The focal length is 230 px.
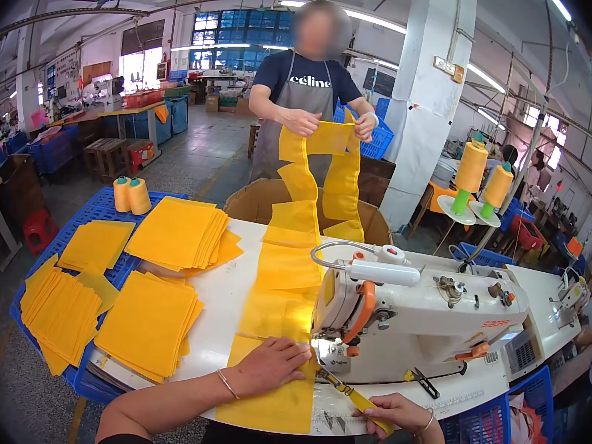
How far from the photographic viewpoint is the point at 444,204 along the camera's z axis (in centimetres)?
50.7

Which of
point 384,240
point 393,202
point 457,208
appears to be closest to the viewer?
point 457,208

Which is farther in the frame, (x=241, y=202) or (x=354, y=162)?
(x=241, y=202)

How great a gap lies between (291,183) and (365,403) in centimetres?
67.9

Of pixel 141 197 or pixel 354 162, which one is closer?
pixel 141 197

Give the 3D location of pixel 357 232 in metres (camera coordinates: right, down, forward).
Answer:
(0.256, 0.045, 0.928)

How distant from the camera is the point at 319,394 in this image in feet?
1.073

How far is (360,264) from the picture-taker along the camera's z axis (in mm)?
247

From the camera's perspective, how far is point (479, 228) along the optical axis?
1711 mm

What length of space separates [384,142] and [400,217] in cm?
90.9

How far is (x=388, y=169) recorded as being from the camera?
4.727 feet

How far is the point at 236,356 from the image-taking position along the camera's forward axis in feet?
1.193

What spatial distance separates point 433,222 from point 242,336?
7.166 ft

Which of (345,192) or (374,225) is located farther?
(374,225)

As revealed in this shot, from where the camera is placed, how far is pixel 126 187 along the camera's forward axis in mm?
529

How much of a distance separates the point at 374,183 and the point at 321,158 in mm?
591

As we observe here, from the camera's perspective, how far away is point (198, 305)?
0.400 meters

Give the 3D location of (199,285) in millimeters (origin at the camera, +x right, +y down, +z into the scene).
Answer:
(-214, 141, 460)

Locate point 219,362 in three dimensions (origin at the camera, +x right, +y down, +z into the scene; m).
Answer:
(-0.139, 0.258, 0.343)

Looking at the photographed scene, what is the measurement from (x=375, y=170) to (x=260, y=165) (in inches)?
34.20

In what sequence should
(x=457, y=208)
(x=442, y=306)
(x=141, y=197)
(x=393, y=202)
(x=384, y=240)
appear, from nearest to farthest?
(x=442, y=306)
(x=457, y=208)
(x=141, y=197)
(x=384, y=240)
(x=393, y=202)

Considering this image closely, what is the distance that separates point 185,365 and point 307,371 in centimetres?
22.7

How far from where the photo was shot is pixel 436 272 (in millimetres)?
315
